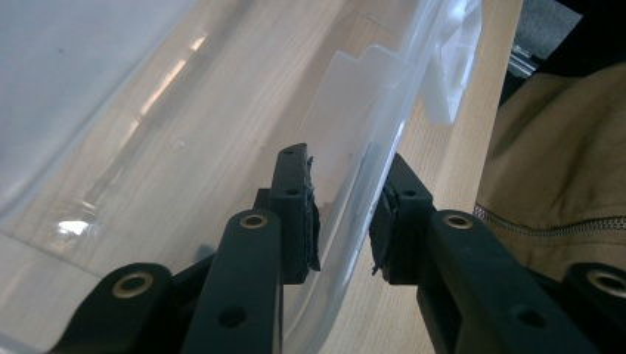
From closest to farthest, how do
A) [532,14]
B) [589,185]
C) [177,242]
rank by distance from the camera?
[177,242] → [589,185] → [532,14]

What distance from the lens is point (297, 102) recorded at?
0.190 m

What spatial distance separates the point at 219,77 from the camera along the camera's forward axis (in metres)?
0.183

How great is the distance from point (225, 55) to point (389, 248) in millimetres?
156

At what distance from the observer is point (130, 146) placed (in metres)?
0.161

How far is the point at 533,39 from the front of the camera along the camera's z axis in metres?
1.165

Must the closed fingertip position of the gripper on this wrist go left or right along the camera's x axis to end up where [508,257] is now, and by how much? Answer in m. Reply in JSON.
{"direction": "right", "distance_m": 0.033}

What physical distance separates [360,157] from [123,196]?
12.7cm

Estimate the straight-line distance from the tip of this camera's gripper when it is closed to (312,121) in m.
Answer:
0.085

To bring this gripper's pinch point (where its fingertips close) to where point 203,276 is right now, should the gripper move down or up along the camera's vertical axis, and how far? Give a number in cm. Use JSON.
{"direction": "down", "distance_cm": 2.6}

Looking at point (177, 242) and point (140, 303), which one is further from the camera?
point (177, 242)

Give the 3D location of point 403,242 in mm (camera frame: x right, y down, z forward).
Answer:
(22, 16, 79)

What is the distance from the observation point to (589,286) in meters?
0.057

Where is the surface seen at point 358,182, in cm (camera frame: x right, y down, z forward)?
(1.1, 0.1, 8.1)

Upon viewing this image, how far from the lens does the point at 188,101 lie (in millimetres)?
175

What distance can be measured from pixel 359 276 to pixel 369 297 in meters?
0.012

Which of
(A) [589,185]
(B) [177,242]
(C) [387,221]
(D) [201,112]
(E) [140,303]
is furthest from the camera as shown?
(A) [589,185]

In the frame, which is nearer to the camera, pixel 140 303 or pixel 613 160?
pixel 140 303

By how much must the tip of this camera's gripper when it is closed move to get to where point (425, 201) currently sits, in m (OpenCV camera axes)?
(0.022, 0.010, -0.031)

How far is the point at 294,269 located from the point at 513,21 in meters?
0.284

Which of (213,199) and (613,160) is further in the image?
(613,160)

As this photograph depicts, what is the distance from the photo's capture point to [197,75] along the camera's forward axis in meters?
0.180

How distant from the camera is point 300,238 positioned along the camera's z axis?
0.077m

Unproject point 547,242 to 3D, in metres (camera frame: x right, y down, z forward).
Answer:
(0.150, 0.042, 0.204)

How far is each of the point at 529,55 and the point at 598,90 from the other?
3.616ft

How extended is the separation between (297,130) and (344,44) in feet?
0.234

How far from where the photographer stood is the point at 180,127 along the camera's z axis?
6.68 inches
